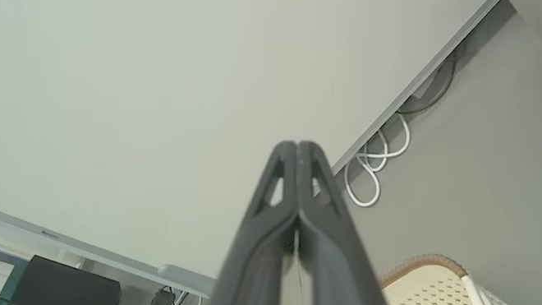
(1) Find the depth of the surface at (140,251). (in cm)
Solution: 94.7 centimeters.
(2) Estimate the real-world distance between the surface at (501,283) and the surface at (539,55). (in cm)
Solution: 37.2 centimeters.
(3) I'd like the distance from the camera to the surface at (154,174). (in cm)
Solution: 81.9 centimeters.
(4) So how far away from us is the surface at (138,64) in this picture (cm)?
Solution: 68.2 centimeters.
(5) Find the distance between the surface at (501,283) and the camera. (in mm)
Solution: 518 millimeters.
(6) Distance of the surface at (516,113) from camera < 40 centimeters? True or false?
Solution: False.
